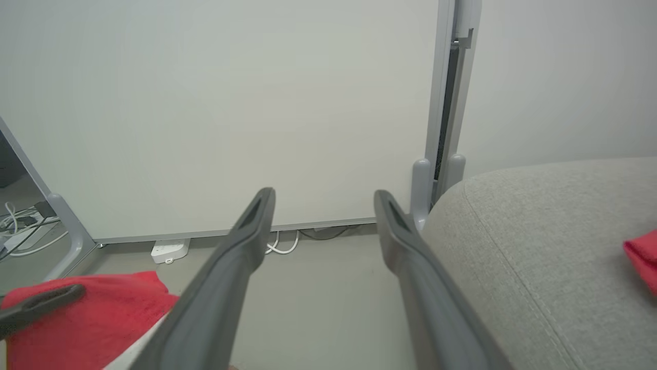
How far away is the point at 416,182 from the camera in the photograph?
2.034 ft

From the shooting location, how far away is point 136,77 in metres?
0.491

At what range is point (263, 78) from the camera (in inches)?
19.47

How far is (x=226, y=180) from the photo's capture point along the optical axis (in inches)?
24.12

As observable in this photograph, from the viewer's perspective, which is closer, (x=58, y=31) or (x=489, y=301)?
(x=489, y=301)

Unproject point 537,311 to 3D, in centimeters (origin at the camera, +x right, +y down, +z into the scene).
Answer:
(15.6, 9.4, 17.8)

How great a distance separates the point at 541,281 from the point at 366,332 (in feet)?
1.291

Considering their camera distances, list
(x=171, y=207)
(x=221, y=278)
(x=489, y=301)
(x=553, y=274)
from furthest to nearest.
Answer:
(x=171, y=207), (x=489, y=301), (x=553, y=274), (x=221, y=278)

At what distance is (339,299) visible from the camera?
0.569m

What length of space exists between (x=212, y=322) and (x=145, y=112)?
2.032ft

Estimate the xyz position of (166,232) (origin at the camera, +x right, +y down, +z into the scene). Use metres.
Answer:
(-0.449, 0.138, 0.700)

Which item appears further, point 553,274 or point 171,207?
point 171,207

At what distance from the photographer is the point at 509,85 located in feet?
1.660

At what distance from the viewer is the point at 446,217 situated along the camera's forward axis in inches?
12.59

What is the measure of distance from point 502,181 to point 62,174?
0.929 m

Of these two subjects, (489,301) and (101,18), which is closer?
(489,301)

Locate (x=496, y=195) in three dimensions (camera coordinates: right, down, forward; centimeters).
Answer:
(19.6, 1.3, 28.6)

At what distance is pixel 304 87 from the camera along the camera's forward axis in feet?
1.651

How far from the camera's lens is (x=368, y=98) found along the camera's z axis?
516mm

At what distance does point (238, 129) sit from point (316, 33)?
0.252 metres

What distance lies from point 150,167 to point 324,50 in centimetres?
48.7

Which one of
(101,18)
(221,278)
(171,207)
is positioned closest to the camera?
(221,278)

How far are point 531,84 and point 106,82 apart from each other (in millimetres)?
873
